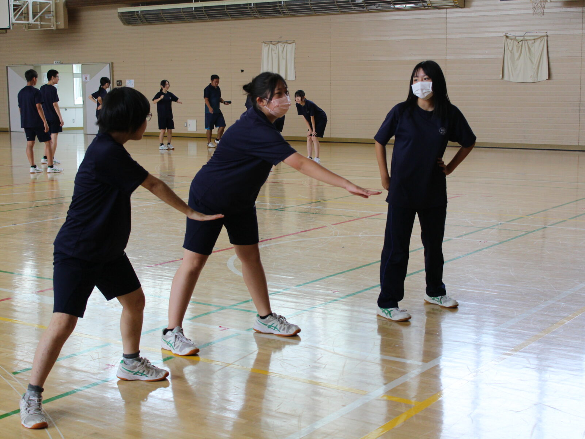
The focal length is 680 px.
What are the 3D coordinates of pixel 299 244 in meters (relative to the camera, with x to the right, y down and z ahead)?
(0.07, 0.23, 6.26)

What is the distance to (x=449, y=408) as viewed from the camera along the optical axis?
9.27 feet

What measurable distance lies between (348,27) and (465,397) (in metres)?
17.6

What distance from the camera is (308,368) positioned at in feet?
10.9

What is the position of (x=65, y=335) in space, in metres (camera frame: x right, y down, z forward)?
(-0.93, 0.47, 2.80)

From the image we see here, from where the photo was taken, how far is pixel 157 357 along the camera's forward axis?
11.4ft

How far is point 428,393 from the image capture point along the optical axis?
299 centimetres

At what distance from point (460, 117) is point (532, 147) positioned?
1461 cm

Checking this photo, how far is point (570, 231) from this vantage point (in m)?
6.82

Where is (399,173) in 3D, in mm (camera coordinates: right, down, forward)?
(638, -276, 4059)

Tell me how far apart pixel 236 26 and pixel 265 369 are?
1905 centimetres

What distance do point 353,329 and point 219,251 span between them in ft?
7.80

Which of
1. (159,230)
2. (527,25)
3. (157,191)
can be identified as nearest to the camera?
(157,191)

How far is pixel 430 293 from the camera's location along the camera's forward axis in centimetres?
442

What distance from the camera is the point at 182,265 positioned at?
3.59 m

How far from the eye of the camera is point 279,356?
11.5ft

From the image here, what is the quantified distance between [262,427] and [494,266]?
3259 mm

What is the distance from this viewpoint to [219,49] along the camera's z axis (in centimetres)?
2142

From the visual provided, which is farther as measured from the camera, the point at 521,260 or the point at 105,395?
the point at 521,260

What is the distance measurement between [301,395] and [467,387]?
0.75 m

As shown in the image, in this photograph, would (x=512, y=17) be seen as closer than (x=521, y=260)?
No

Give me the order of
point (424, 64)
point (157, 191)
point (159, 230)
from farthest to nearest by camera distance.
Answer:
point (159, 230)
point (424, 64)
point (157, 191)

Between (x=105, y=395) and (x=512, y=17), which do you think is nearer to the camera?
(x=105, y=395)
